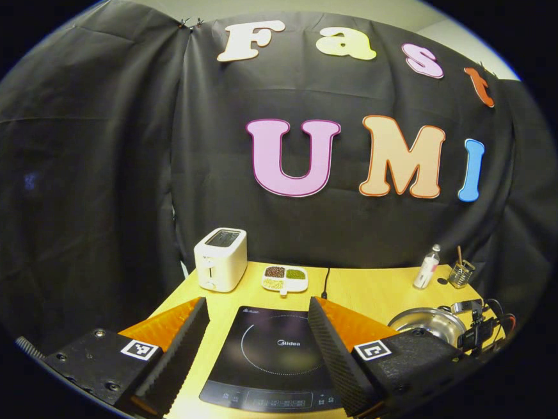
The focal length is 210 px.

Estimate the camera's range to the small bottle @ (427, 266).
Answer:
52.7 centimeters
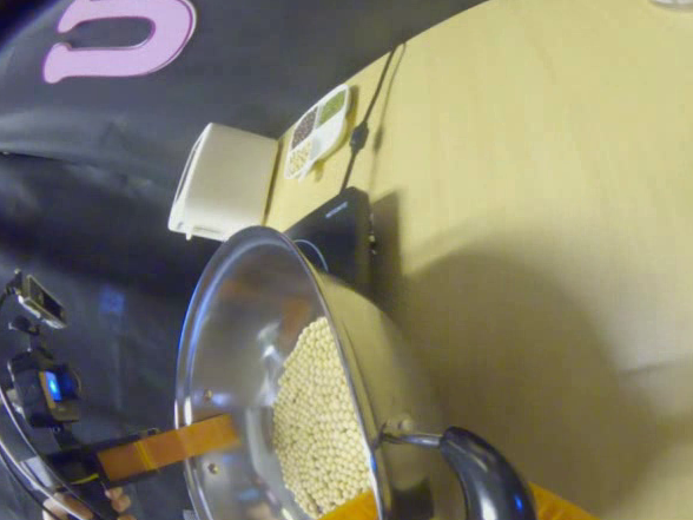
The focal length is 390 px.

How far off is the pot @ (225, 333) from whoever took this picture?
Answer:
28.7 centimeters
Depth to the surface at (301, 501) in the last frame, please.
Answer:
24.9 centimeters
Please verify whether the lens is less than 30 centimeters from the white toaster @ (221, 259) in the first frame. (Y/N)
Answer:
N
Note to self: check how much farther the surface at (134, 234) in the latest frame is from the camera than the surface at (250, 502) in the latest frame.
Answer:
63.3 centimeters
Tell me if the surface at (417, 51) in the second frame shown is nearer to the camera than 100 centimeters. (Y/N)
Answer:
Y
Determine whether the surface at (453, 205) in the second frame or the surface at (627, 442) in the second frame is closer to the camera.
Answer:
the surface at (627, 442) in the second frame
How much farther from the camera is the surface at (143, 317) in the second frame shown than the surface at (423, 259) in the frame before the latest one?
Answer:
17.0 centimeters
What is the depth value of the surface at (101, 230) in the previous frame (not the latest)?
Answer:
43.8 centimeters
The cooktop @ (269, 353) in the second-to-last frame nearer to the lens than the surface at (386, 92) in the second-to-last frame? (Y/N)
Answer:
Y
